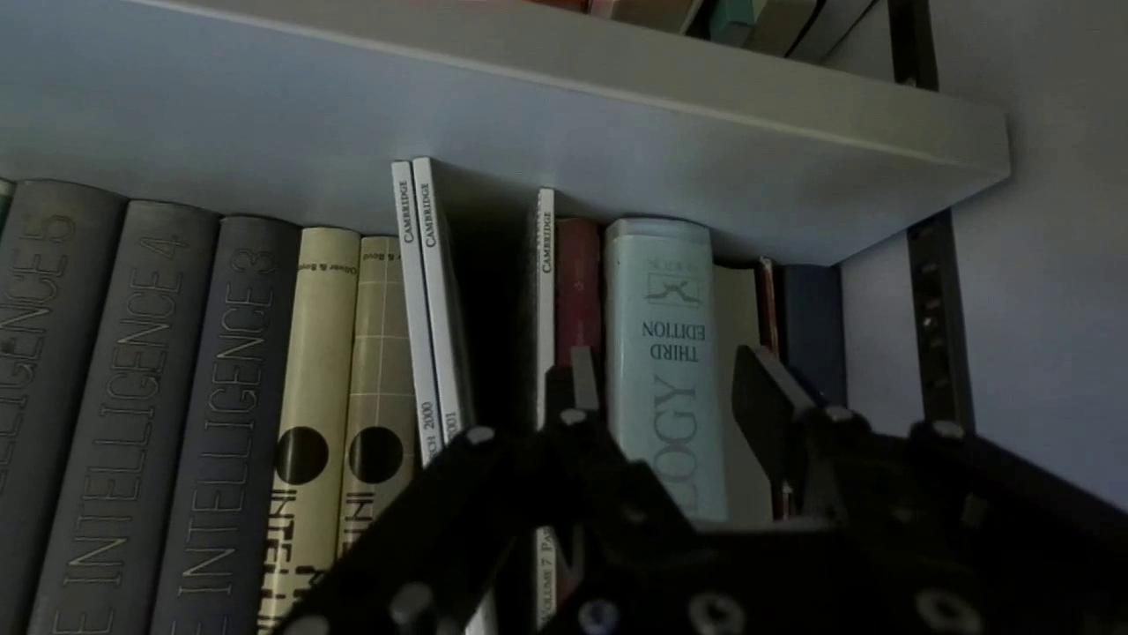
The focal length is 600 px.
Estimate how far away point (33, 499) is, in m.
0.227
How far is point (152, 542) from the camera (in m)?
0.235
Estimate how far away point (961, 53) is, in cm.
21.8
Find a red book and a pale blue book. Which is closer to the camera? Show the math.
Red book: pixel (577, 232), depth: about 23.9 cm
Pale blue book: pixel (664, 408), depth: about 21.5 cm
Depths: 21.5 < 23.9
Closer: pale blue book
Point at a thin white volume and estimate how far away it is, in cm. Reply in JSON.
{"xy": [401, 168], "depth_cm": 20.9}
